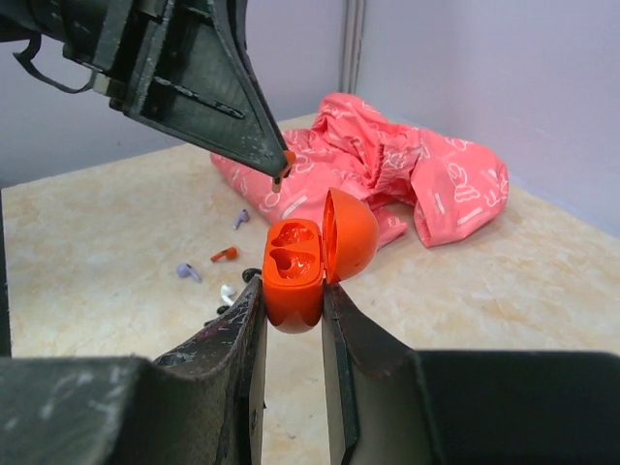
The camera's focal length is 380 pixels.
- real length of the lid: 2.8cm.
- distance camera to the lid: 12.0cm.
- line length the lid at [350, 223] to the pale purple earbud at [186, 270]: 35.9cm.
